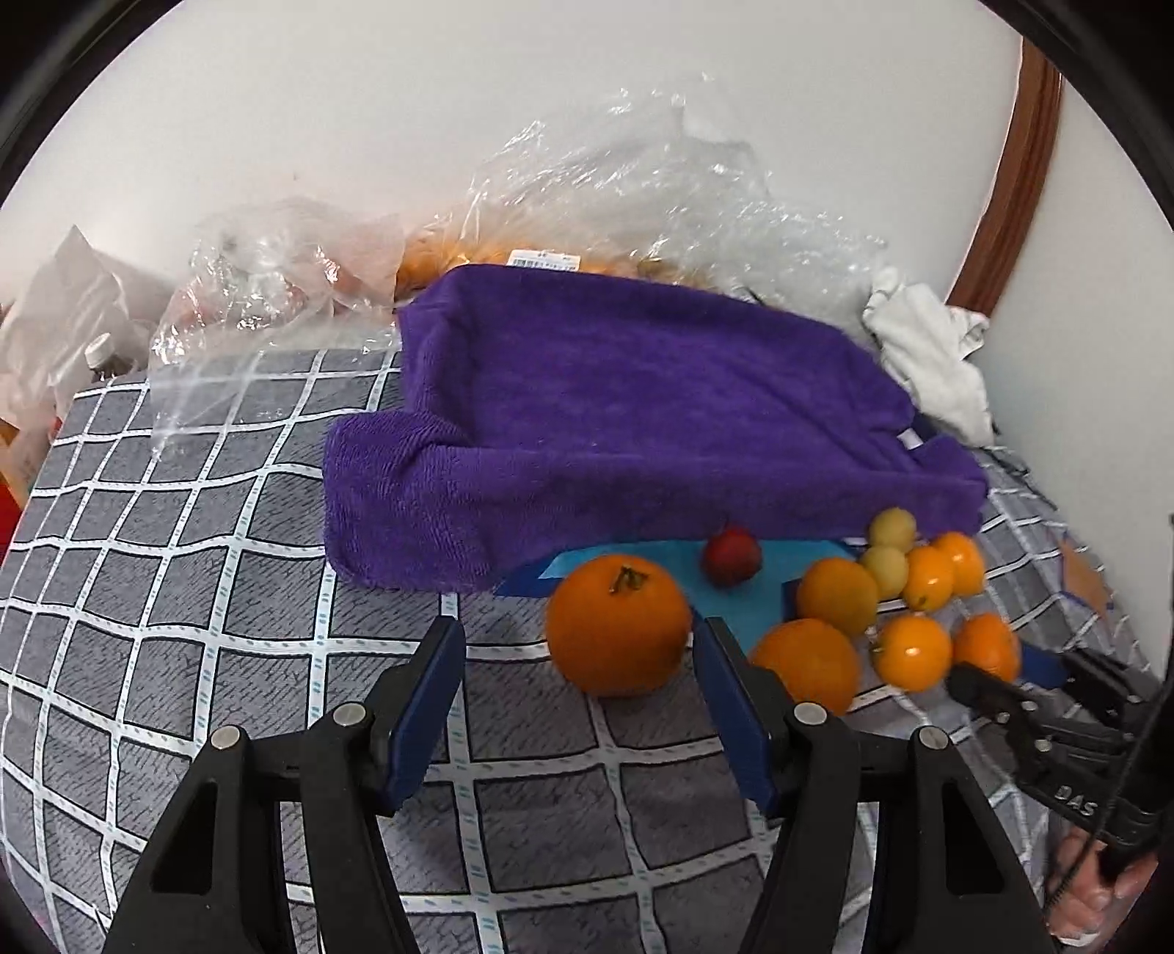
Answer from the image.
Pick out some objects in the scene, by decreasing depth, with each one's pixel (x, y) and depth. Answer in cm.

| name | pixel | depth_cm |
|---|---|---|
| clear plastic bag | [657, 185] | 34.1 |
| white cloth | [925, 343] | 32.2 |
| clear plastic bag | [293, 275] | 22.0 |
| purple towel | [544, 414] | 21.7 |
| orange fruit | [928, 588] | 16.2 |
| small red fruit | [731, 558] | 15.9 |
| orange fruit | [840, 593] | 14.4 |
| orange fruit | [911, 653] | 13.2 |
| orange fruit | [814, 660] | 11.8 |
| orange fruit | [616, 624] | 11.5 |

